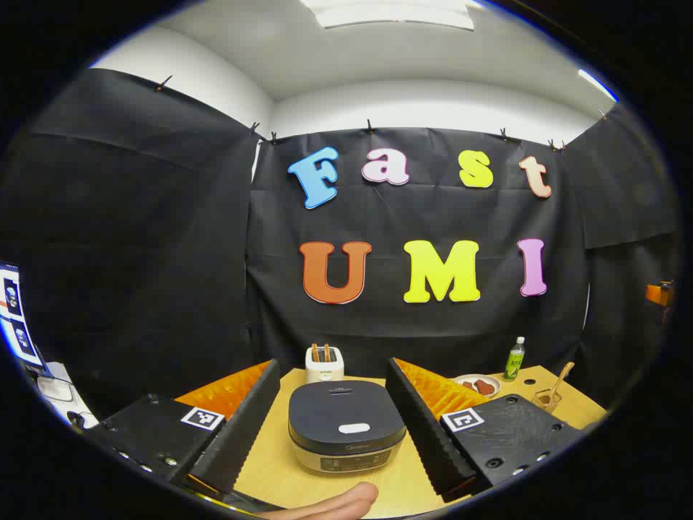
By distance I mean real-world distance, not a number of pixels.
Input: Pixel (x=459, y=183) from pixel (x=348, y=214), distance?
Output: I get 58.3 centimeters.
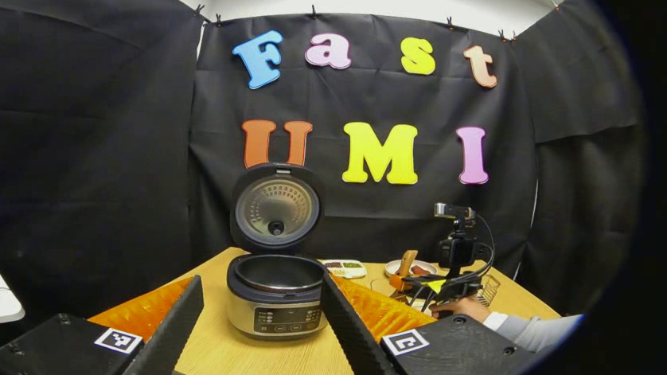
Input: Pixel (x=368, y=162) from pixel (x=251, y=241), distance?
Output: I get 73.4 centimeters.
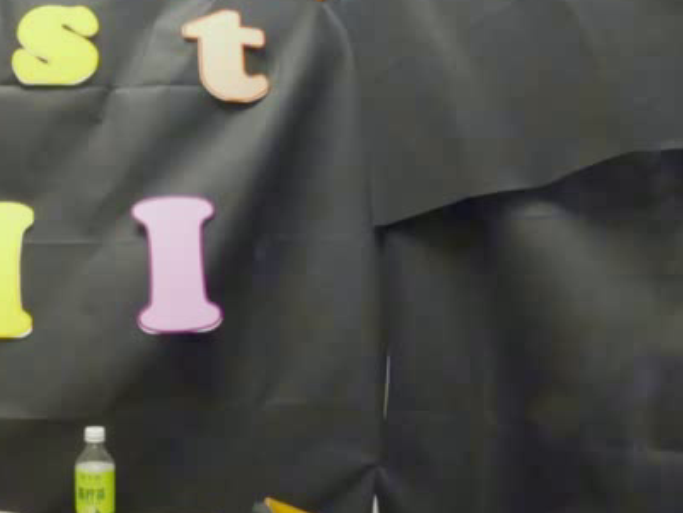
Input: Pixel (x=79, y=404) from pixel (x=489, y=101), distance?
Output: I get 99.9 centimeters.
